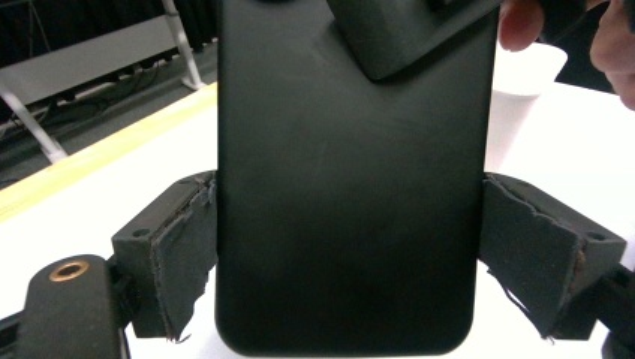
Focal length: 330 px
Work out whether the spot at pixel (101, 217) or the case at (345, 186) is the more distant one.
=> the spot at pixel (101, 217)
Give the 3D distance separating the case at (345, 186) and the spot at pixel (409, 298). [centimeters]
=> approx. 3.8 centimeters
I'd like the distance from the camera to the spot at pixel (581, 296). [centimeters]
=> approx. 6.3 centimeters
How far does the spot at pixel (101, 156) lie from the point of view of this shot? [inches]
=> approx. 16.0 inches
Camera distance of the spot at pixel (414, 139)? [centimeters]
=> approx. 8.7 centimeters
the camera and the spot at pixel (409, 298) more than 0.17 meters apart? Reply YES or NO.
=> NO
